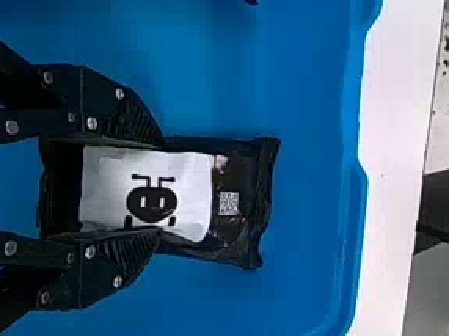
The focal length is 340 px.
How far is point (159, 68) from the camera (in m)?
0.19
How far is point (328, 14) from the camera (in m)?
0.18
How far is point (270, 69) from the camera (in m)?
0.22
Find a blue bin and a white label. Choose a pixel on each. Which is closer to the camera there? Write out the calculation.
Blue bin: pixel (242, 71), depth ~ 21.9 cm
White label: pixel (146, 187), depth ~ 18.4 cm
Compare the depths: 18.4 < 21.9
Closer: white label
